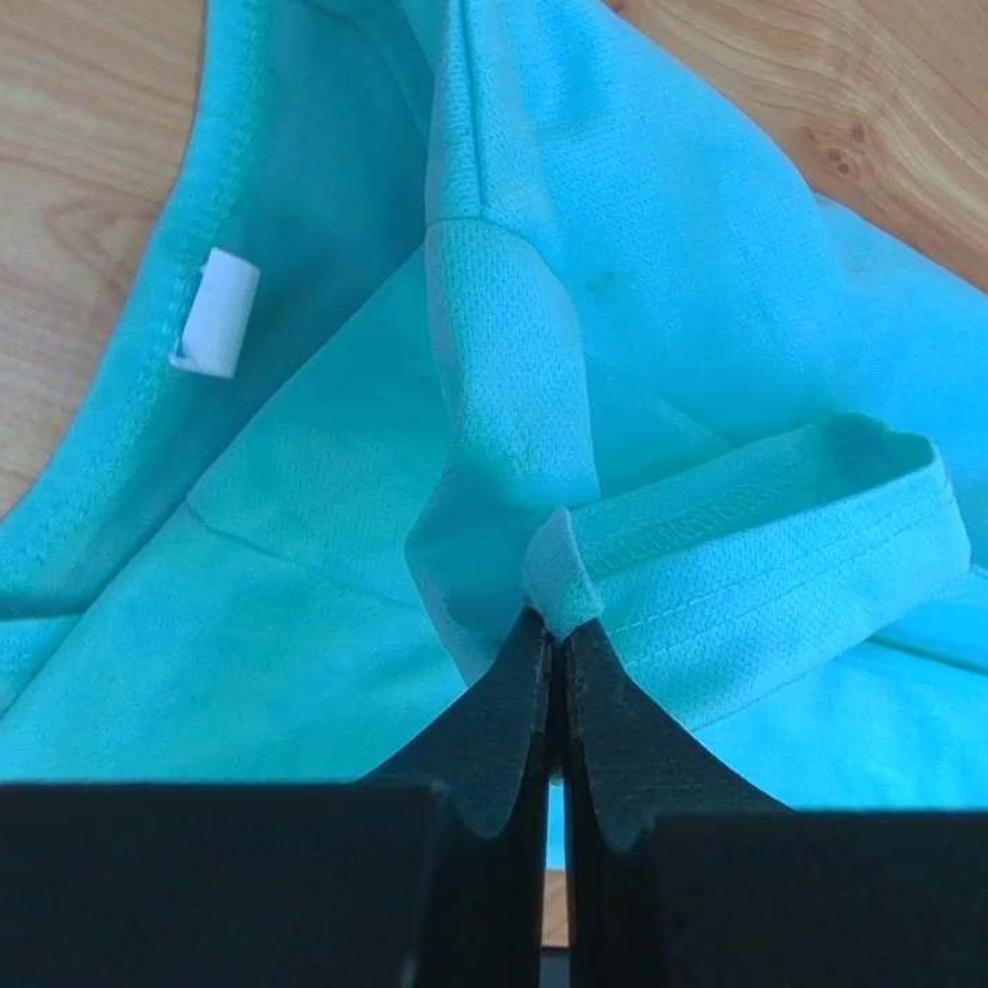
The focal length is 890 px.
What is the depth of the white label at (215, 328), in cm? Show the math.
Actual span ≈ 2.7 cm
Edge pixels: (199, 374), (240, 259)
Apparent span = √((240 - 199)² + (374 - 259)²) = 122 px
Distance = focal length · actual span / apparent span = 890 · 2.7 / 122 = 19.7 cm
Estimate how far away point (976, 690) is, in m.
0.347
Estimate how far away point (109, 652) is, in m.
0.210
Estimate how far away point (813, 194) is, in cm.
25.4
